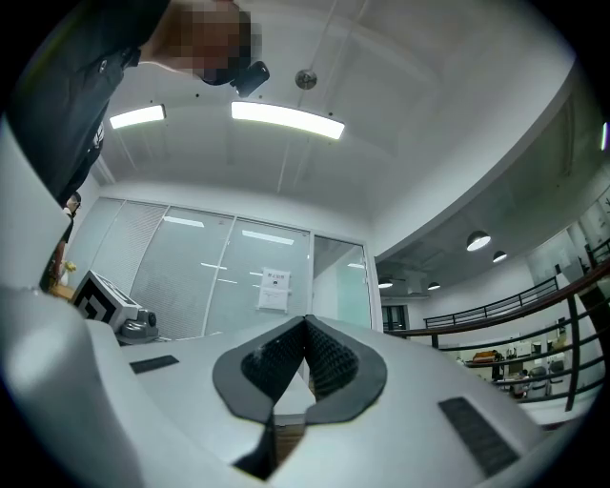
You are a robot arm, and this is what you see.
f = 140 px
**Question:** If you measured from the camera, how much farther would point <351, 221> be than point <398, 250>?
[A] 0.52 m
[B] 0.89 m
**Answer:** A

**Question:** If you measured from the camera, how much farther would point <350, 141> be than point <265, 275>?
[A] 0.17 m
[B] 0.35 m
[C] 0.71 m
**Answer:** B

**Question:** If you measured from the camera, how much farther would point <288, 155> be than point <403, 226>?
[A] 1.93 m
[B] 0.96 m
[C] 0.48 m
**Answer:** C

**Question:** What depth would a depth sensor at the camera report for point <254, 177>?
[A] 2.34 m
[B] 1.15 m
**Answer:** A

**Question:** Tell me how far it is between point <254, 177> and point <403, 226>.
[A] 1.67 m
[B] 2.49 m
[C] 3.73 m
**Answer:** B

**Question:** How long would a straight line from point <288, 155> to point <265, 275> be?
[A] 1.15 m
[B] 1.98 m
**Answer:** B

